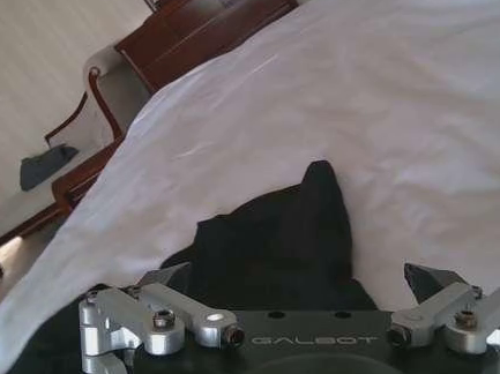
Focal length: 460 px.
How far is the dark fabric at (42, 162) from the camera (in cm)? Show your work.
Actual size ≈ 43.8 cm
Opposite edges: (20, 178), (68, 146)
Size in the image = √((68 − 20)² + (178 − 146)²) = 58 px
Depth = focal length × actual size / size in the image = 460 × 43.8 / 58 = 347.4 cm
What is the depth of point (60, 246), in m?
0.805
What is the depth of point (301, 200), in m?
0.408
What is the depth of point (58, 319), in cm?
49.4
